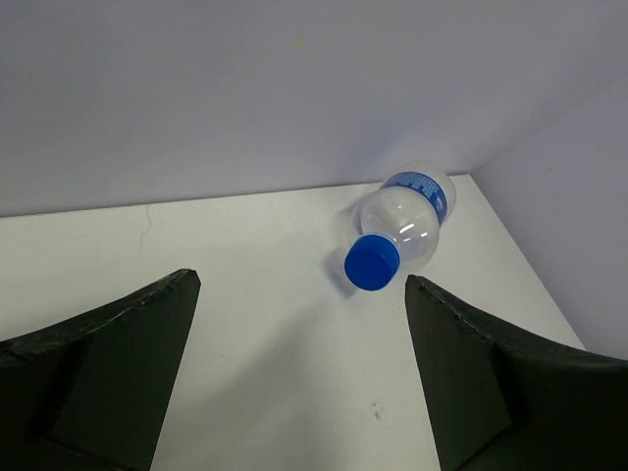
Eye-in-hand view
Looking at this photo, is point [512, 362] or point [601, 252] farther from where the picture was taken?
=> point [601, 252]
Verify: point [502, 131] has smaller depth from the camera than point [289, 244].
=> no
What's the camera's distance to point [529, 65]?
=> around 28.6 cm
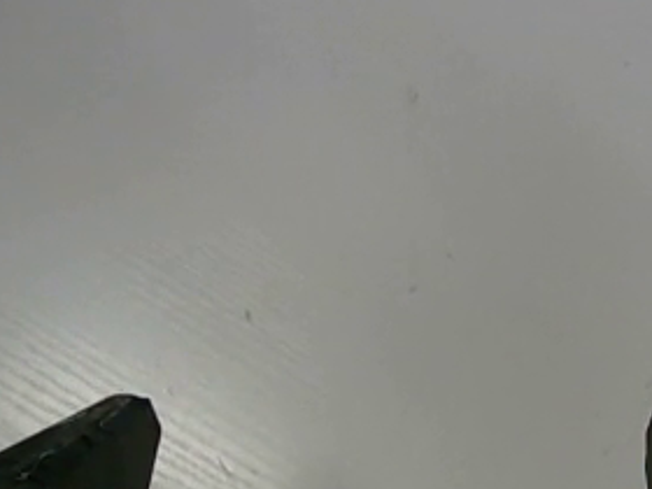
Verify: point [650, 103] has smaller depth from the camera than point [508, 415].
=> no
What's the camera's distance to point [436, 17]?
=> around 39.7 cm
